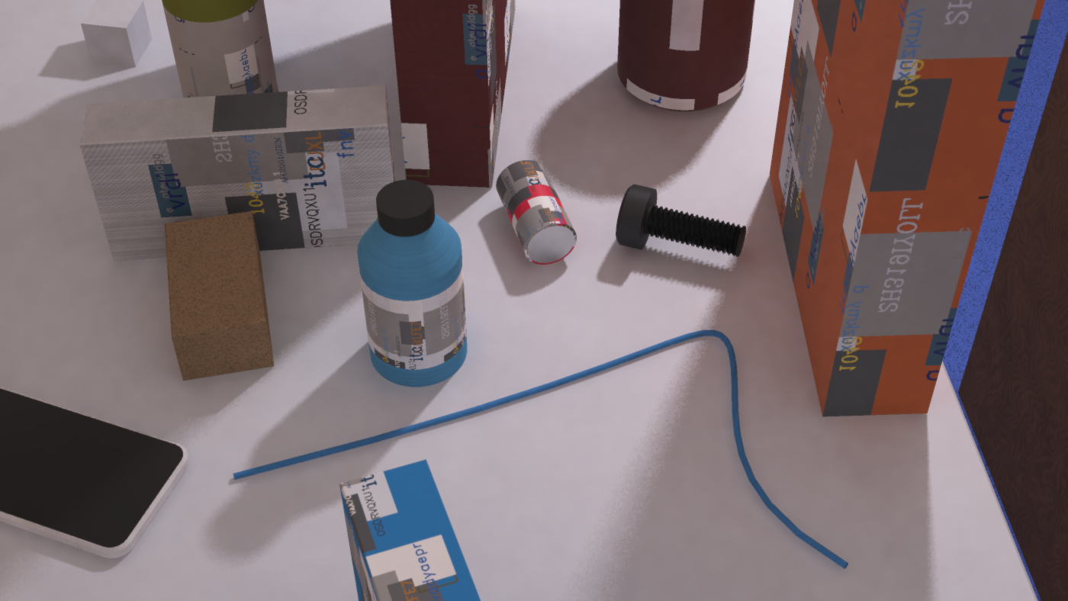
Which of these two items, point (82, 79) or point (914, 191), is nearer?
point (914, 191)

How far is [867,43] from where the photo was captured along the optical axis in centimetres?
70.0

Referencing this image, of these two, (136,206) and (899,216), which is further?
(136,206)

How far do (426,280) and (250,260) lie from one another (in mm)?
130

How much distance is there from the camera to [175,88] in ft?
3.387

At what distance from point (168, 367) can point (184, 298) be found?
4.4 centimetres

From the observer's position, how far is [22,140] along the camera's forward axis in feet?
3.264

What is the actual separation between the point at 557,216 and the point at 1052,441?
700 millimetres

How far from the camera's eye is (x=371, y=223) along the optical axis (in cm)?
91.1

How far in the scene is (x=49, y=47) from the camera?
1.066 meters

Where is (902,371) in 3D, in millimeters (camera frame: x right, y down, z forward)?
(196, 38, 800)

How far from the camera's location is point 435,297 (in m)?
0.797

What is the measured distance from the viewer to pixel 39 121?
1009 millimetres

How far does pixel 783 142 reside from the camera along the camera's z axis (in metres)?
0.916

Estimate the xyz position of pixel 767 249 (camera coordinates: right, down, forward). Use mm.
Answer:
(143, -31, 918)

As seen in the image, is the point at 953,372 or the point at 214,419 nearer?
the point at 214,419

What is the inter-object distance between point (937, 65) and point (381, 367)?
352mm
